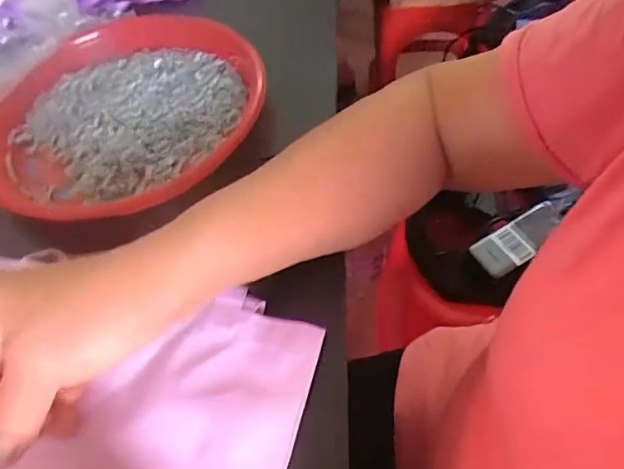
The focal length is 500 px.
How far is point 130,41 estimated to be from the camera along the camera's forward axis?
1.670ft

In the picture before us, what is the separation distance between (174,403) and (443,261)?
0.401 m

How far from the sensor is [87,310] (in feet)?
0.763

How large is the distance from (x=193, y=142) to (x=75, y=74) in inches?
5.87

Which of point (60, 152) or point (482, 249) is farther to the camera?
point (482, 249)

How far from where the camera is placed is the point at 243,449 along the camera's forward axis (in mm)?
271

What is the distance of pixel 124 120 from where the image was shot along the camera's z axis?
412mm

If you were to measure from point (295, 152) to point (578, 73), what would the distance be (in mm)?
168

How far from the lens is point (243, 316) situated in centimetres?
31.2

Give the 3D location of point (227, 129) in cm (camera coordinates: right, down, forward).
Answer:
(-6.9, -8.6, 41.5)

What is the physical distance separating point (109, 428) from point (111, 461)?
0.054ft

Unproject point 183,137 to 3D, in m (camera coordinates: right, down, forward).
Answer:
(-0.105, -0.079, 0.416)

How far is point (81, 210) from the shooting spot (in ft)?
1.208

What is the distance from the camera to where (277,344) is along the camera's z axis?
0.305 m

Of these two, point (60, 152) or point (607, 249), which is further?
point (60, 152)

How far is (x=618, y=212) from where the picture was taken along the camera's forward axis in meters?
0.215

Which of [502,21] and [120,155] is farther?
[502,21]

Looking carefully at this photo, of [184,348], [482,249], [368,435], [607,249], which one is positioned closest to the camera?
[607,249]

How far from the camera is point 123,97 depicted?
42.8cm

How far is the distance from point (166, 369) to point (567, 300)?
217mm

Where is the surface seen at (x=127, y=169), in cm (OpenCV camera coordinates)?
(-14.3, -5.1, 40.0)

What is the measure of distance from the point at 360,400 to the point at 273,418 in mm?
247

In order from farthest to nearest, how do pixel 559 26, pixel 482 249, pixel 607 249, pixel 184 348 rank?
pixel 482 249, pixel 184 348, pixel 559 26, pixel 607 249
